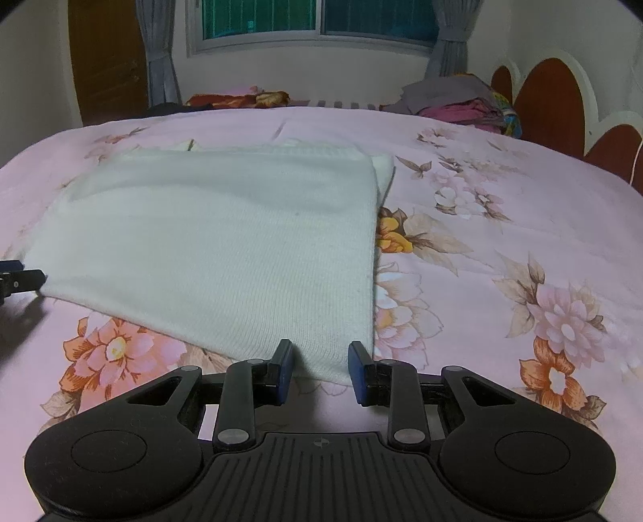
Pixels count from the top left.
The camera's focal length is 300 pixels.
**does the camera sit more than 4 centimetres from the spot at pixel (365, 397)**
Yes

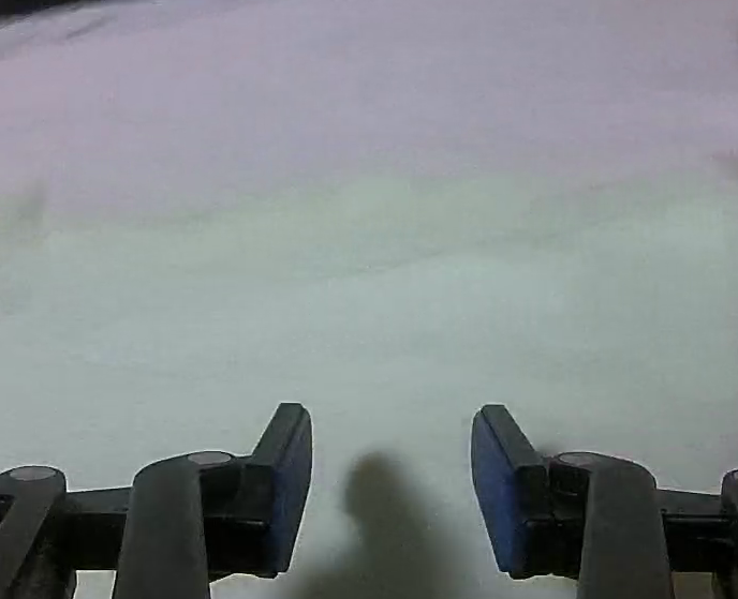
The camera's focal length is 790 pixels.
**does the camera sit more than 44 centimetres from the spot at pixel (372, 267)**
No

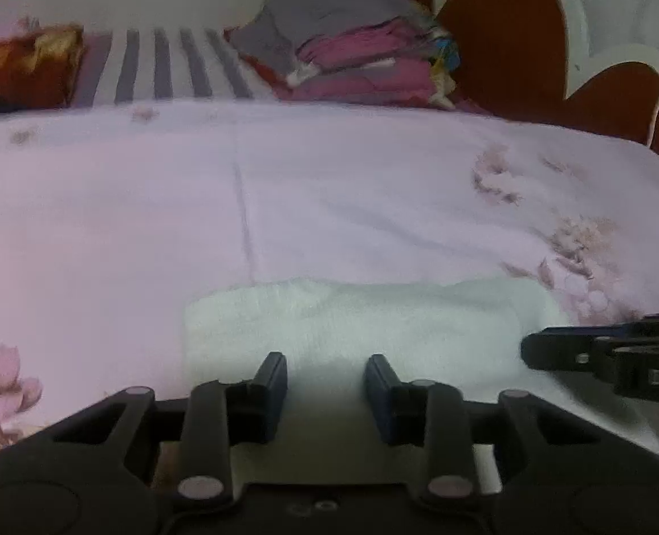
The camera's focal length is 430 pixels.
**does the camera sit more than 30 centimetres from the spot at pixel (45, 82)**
Yes

